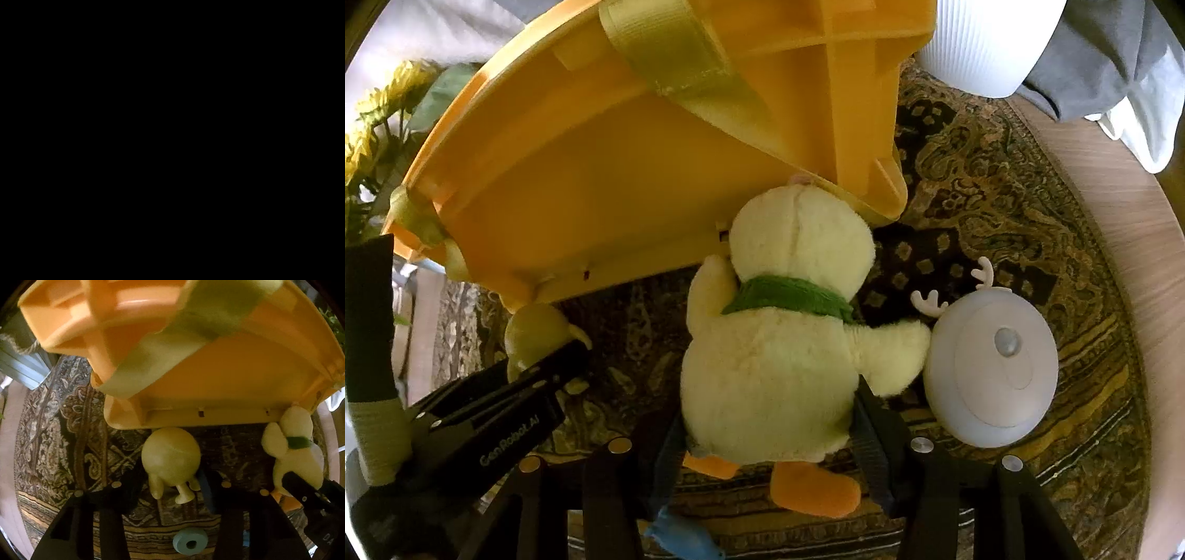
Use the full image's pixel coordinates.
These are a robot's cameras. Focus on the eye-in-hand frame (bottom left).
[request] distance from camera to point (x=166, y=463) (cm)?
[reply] 8.6 centimetres, roughly.
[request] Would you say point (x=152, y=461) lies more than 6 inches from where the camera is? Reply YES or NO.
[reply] NO
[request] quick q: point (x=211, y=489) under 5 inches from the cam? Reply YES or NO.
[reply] YES
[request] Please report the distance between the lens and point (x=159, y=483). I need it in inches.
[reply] It's about 3.5 inches away.
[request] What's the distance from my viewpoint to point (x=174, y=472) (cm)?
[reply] Point (x=174, y=472) sits about 8.6 centimetres away.
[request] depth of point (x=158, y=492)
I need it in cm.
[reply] That's 8.7 centimetres.
